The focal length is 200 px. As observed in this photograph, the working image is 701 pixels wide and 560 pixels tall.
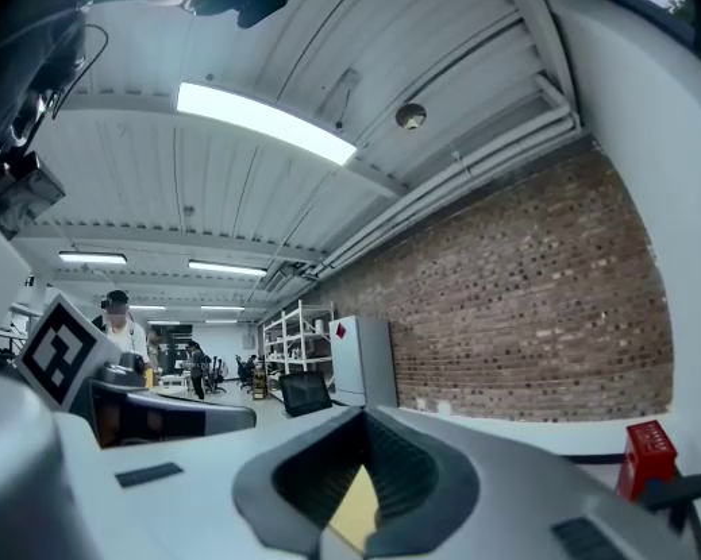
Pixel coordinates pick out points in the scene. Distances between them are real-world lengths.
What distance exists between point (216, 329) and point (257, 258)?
325.4 centimetres

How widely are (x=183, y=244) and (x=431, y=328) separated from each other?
3183 millimetres

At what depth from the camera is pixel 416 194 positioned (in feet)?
5.815

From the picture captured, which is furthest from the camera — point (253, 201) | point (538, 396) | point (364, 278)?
point (364, 278)

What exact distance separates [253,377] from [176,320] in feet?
8.453

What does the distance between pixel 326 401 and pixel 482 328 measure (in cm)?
160.8

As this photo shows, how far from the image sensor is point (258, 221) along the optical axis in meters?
2.495

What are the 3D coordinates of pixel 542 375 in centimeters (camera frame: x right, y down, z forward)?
(142.7, 68.4, 104.3)

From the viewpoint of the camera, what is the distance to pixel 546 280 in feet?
3.756

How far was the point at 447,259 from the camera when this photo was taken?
186.7cm

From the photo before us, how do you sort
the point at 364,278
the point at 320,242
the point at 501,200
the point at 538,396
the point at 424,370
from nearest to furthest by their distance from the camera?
the point at 538,396 < the point at 501,200 < the point at 424,370 < the point at 364,278 < the point at 320,242

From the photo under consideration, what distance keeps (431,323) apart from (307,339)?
2.496 m

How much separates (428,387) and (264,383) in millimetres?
4217

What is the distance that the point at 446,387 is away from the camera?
5.476 ft

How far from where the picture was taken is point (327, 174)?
1.920 m

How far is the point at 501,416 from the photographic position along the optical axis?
1204mm

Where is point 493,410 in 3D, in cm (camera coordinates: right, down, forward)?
(120.5, 108.9, 127.1)

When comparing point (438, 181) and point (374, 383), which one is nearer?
point (438, 181)

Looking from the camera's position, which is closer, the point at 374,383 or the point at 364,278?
the point at 374,383

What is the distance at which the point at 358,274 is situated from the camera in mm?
2970

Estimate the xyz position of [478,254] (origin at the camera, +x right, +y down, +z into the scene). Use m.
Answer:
(1.132, -0.250, 1.620)

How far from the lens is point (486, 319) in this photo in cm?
148.7
